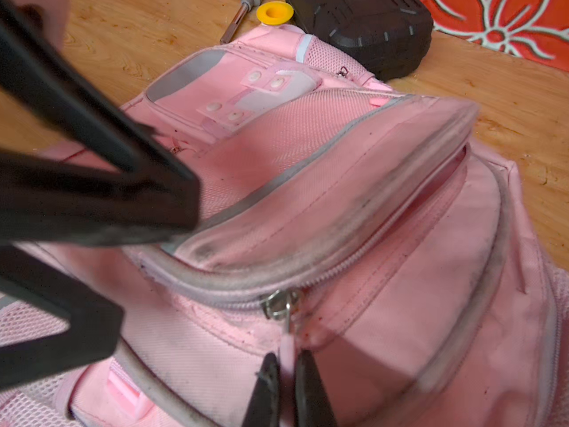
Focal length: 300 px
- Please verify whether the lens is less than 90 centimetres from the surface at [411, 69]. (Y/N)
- Y
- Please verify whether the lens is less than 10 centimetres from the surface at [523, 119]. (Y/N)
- N
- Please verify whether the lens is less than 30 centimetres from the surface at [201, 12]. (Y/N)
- N
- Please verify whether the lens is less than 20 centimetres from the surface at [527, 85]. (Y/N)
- N
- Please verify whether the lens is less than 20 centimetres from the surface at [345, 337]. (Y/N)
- Y
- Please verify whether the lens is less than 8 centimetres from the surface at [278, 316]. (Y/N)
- N
